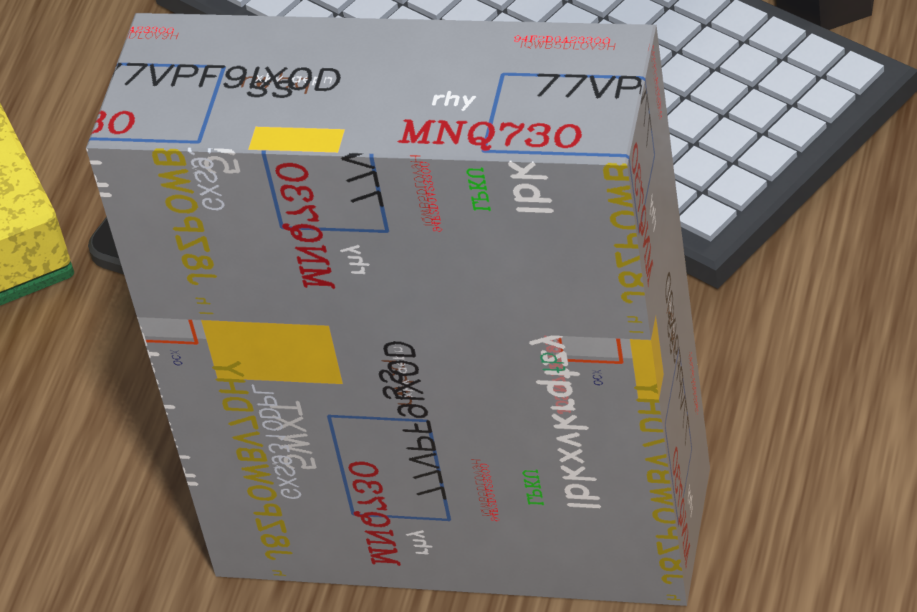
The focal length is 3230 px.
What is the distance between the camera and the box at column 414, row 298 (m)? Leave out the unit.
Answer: 1.024
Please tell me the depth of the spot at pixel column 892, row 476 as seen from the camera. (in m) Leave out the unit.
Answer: 1.144
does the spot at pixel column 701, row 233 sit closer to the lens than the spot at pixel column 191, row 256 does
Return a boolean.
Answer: False
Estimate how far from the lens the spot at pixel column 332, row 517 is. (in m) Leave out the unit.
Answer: 1.116
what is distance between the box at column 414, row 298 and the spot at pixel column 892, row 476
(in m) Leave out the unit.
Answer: 0.216
